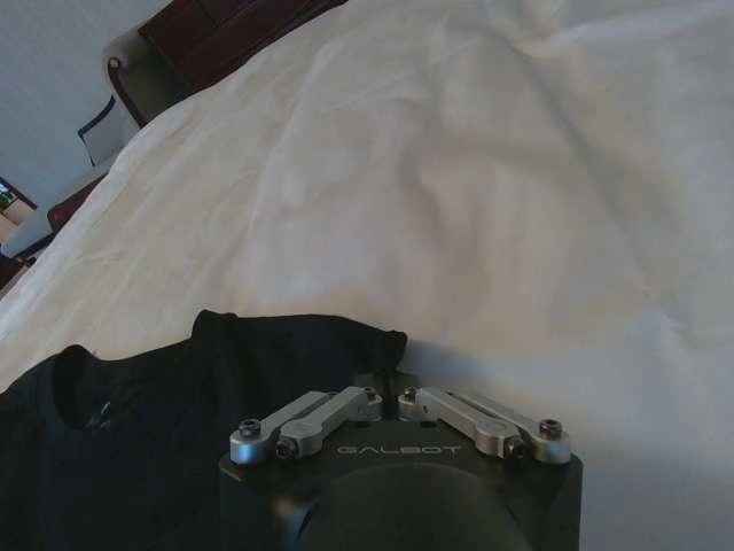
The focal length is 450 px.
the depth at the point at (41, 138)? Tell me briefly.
That's 340.8cm.
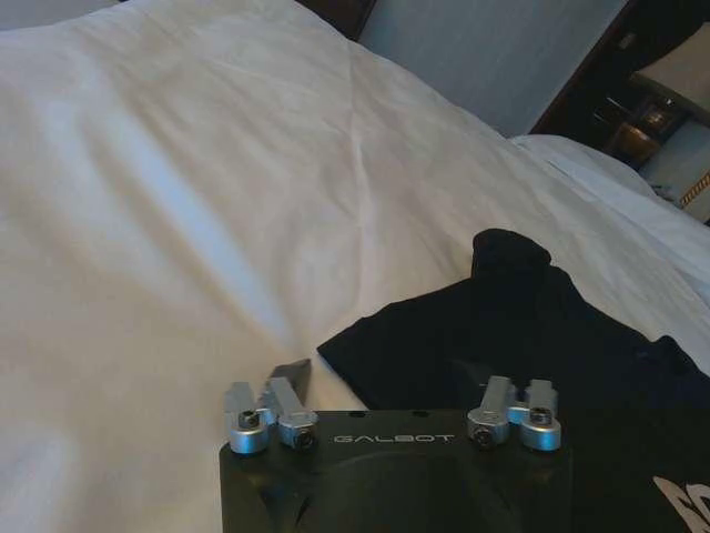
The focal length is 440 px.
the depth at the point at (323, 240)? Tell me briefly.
That's 27.7cm.
